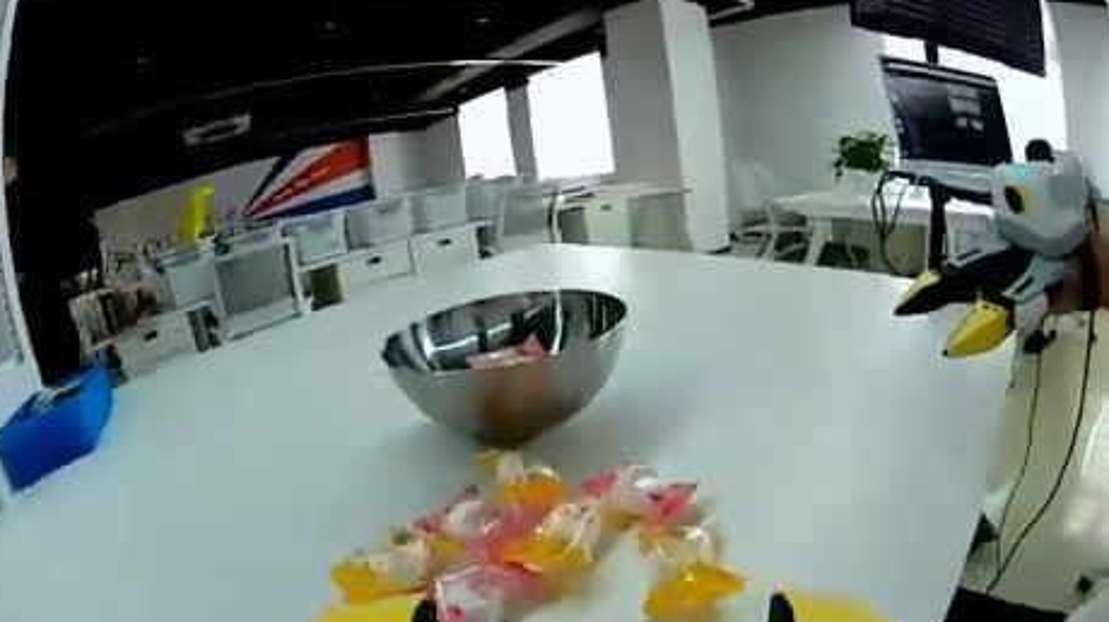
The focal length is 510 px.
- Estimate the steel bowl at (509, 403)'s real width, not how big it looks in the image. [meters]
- About 0.158 meters.
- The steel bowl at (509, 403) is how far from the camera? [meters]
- About 0.332 meters.
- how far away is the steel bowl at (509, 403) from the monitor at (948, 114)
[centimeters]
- About 102.3 centimeters.
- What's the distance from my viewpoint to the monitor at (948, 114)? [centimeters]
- About 76.3 centimeters.
